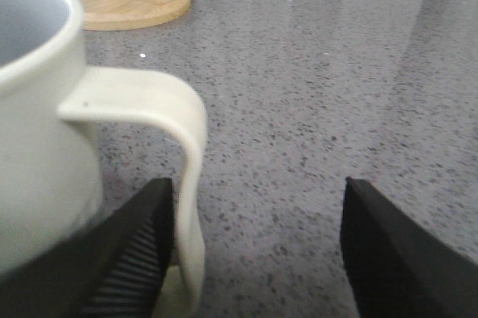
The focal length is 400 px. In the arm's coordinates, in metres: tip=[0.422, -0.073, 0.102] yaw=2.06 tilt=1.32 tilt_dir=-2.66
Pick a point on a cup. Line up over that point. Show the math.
Cup: pixel (50, 96)
Spot straight below the gripper: (264, 299)
Offset right in the image ≈ -0.041 m
Offset up in the image ≈ -0.012 m, after correcting for the viewing angle (in raw pixels, the point is above the landing spot)
Image right, in the arm's axes = (cos(yaw), sin(yaw)) = (cos(2.06), sin(2.06)) = (-0.470, 0.883)
Image up, in the arm's axes = (-sin(yaw), cos(yaw)) = (-0.883, -0.470)
Move = offset right × image right + offset up × image up = -0.041 × (-0.470, 0.883) + (-0.012) × (-0.883, -0.470) = (0.030, -0.031) m
Goal = tip + move = (0.422, -0.073) + (0.030, -0.031) = (0.452, -0.104) m
Distance to move = √(0.030² + (-0.031)²) = 0.043 m
Already lined up (within 0.02 m)? 0.043 ≥ 0.02, so no
